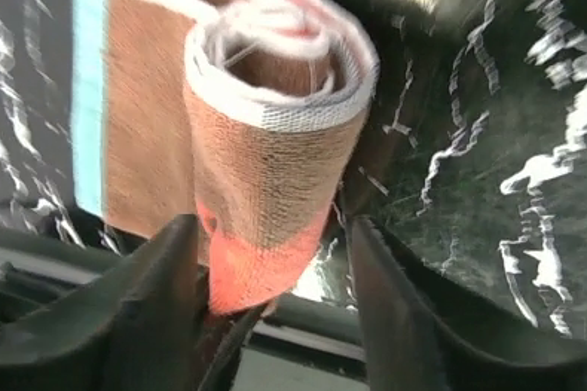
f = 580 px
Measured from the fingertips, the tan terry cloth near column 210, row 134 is 1.6 inches away.
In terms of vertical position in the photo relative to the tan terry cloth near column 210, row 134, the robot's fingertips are further down.
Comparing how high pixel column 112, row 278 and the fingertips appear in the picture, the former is lower.
